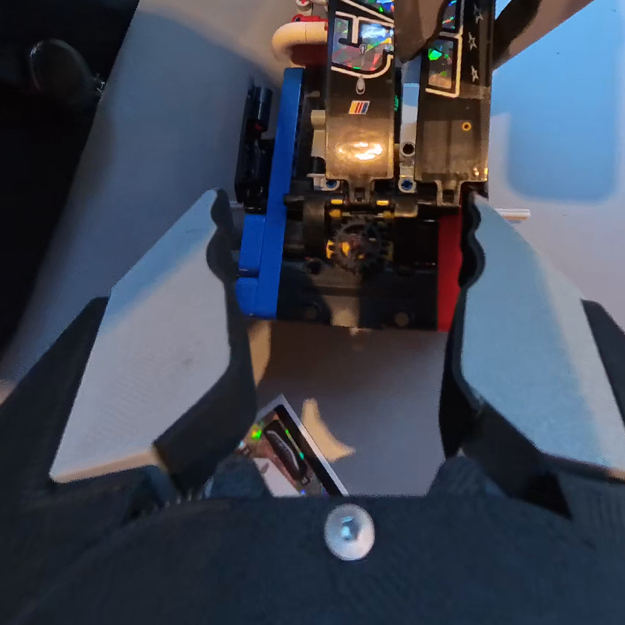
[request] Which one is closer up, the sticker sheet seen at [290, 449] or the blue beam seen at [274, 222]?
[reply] The blue beam.
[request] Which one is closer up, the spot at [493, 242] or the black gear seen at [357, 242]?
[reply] The spot at [493, 242].
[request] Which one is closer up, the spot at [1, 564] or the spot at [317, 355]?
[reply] The spot at [1, 564].
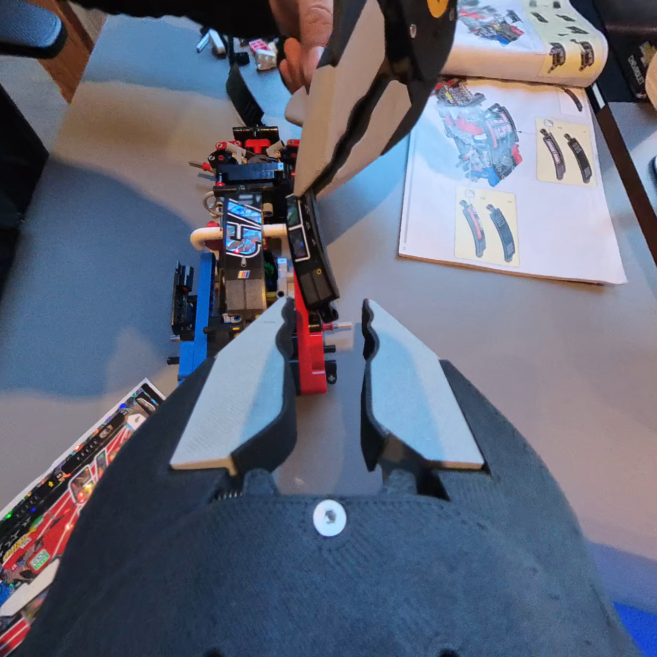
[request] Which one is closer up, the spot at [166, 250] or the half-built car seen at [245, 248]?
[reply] The half-built car seen at [245, 248].
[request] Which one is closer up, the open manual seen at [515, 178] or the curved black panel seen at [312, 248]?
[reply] The curved black panel.
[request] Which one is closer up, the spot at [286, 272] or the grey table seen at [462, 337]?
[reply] The spot at [286, 272].
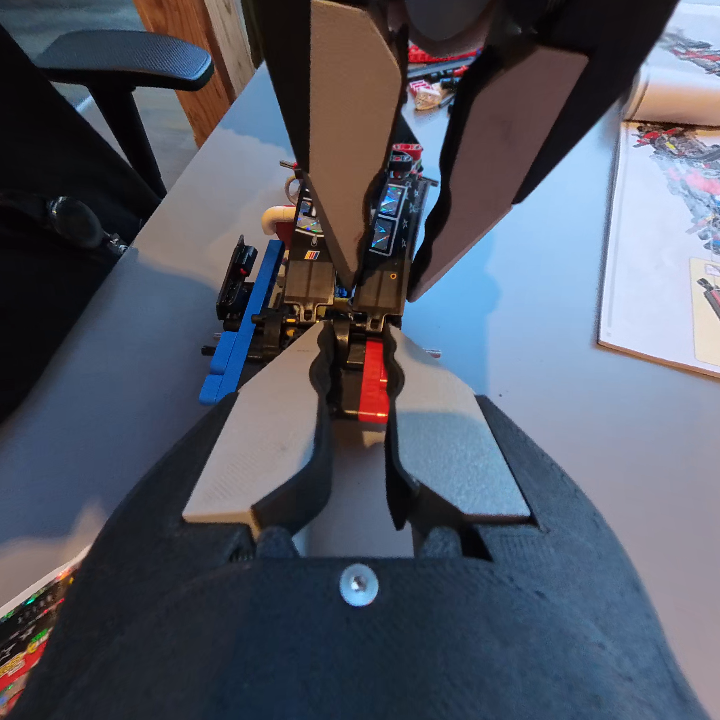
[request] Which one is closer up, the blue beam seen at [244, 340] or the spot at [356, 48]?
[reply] The spot at [356, 48].
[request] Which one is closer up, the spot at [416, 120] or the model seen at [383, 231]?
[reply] The model seen at [383, 231].
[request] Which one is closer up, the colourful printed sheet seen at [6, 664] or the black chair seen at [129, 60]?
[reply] The colourful printed sheet.
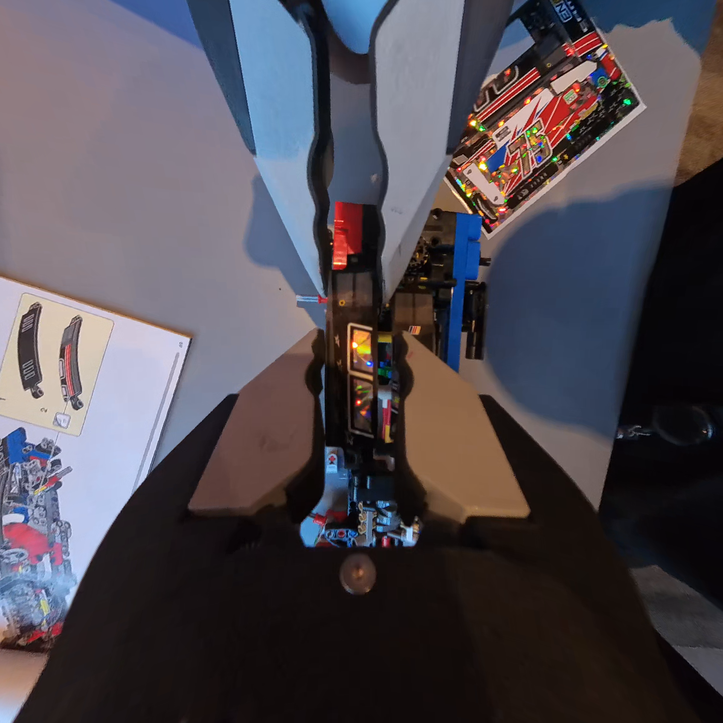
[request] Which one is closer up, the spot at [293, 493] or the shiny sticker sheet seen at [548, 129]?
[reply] The spot at [293, 493].
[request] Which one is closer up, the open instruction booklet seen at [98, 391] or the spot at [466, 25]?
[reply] The spot at [466, 25].
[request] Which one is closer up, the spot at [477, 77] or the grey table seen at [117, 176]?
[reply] The spot at [477, 77].
